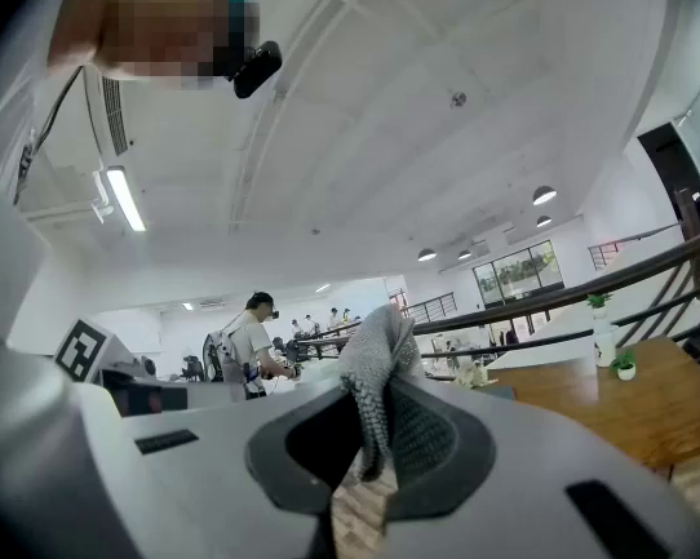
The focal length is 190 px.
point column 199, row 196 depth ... 253 centimeters
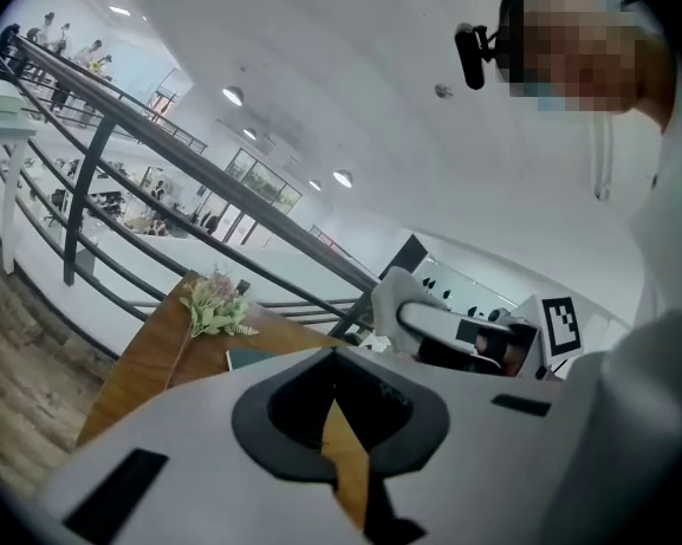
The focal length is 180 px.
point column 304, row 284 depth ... 237 centimeters
